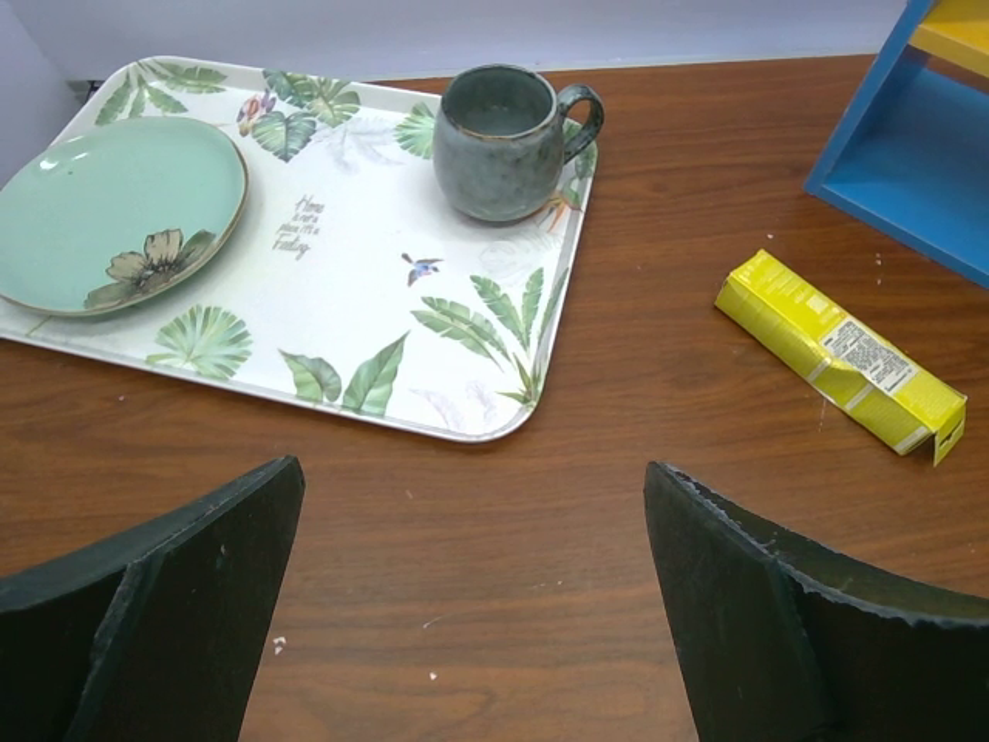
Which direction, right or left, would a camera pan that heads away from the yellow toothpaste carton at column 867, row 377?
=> Left
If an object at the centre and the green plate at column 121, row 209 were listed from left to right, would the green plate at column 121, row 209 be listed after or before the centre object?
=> Before
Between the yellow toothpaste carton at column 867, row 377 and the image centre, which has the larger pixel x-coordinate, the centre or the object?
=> The object
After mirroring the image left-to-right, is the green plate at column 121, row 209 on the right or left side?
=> Right
